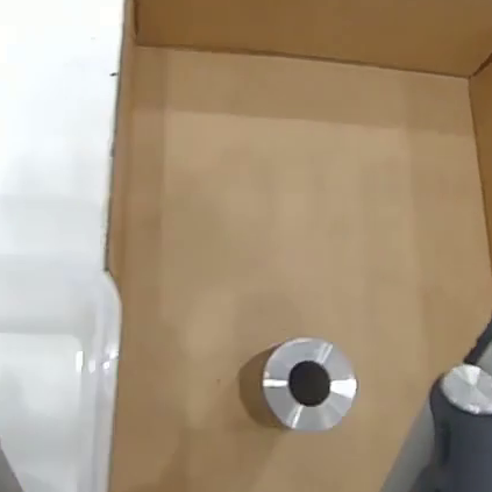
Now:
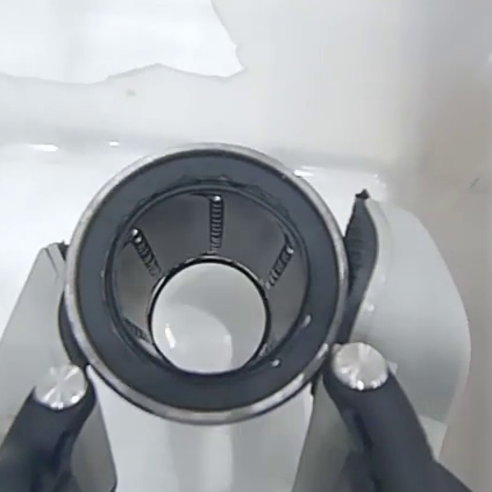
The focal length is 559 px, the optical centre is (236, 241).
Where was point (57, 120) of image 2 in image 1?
out of view
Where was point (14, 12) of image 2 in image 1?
out of view
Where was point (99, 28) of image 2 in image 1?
out of view
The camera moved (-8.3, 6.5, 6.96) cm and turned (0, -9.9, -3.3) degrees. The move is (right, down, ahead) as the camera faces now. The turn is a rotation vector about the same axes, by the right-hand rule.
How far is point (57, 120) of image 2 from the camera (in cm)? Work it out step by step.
Match in image 1: out of view, so can't triangulate
Depth ~ 19.6 cm
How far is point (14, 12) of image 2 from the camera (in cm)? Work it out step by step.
Match in image 1: out of view, so can't triangulate
Depth ~ 14.3 cm
